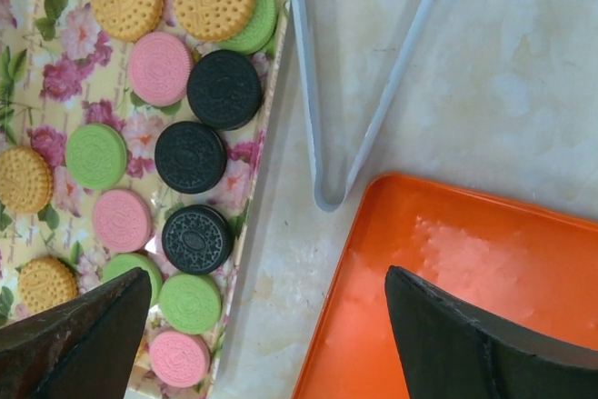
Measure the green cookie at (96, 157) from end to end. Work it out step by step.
Actual size ≈ 4.4 cm
Edge pixels: (96, 124), (96, 188)
Size in the image = 188 − 124 = 64 px
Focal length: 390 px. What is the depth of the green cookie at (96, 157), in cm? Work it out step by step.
Distance = focal length × actual size ÷ size in the image = 390 × 4.4 ÷ 64 = 26.8 cm
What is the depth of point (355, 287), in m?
0.250
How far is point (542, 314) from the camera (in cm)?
22.6
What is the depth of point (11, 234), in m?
0.303
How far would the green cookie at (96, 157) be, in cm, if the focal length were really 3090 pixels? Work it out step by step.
Distance = focal length × actual size ÷ size in the image = 3090 × 4.4 ÷ 64 = 212.4 cm
